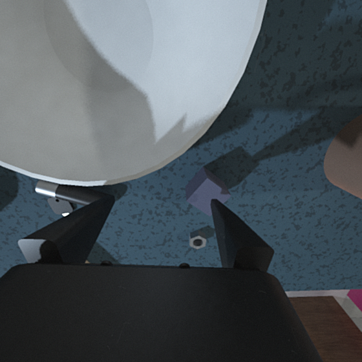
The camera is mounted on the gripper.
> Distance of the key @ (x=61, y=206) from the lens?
Estimated at 17.9 centimetres.
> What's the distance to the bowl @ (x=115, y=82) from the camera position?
About 12.9 centimetres.
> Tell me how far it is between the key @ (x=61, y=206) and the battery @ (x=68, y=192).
Estimated: 3.7 centimetres.
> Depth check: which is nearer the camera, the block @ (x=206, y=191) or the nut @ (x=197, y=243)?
That's the block.
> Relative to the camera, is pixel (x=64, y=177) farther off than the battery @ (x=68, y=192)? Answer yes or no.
No.
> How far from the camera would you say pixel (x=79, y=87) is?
Close to 12.9 centimetres.
